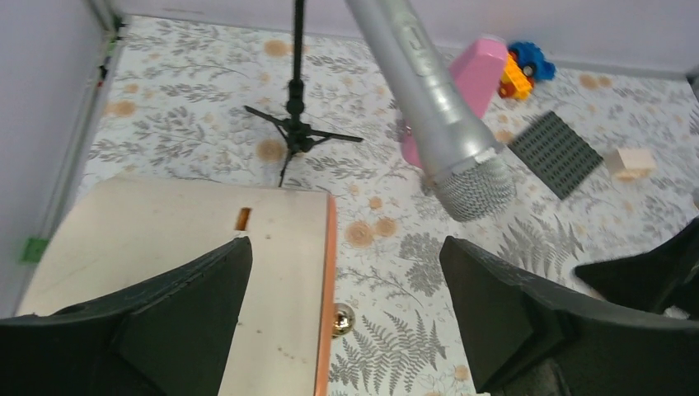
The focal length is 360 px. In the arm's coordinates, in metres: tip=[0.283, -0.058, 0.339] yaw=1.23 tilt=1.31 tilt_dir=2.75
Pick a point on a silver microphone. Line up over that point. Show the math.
Silver microphone: at (429, 99)
Where the gripper would land: (305, 325)
Offset right in the image ≈ 0.048 m
Offset up in the image ≈ 0.090 m
Image right, in the arm's axes = (cos(yaw), sin(yaw)) = (cos(1.23), sin(1.23)) = (0.334, 0.942)
Image up, in the arm's axes = (-sin(yaw), cos(yaw)) = (-0.942, 0.334)
Move = offset right × image right + offset up × image up = 0.048 × (0.334, 0.942) + 0.090 × (-0.942, 0.334) = (-0.069, 0.075) m
New position = tip + move = (0.283, -0.058) + (-0.069, 0.075) = (0.214, 0.017) m
Length of the move = √((-0.069)² + 0.075²) = 0.102 m
Lined up to begin with (within 0.02 m)? 0.102 ≥ 0.02, so no
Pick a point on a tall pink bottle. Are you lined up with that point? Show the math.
Tall pink bottle: at (478, 69)
Where the gripper would land: (305, 325)
Offset right in the image ≈ 0.177 m
Offset up in the image ≈ 0.269 m
Image right, in the arm's axes = (cos(yaw), sin(yaw)) = (cos(1.23), sin(1.23)) = (0.334, 0.942)
Image up, in the arm's axes = (-sin(yaw), cos(yaw)) = (-0.942, 0.334)
Move = offset right × image right + offset up × image up = 0.177 × (0.334, 0.942) + 0.269 × (-0.942, 0.334) = (-0.194, 0.257) m
New position = tip + move = (0.283, -0.058) + (-0.194, 0.257) = (0.089, 0.199) m
Length of the move = √((-0.194)² + 0.257²) = 0.322 m
Lined up (within 0.02 m)? 0.322 ≥ 0.02, so no
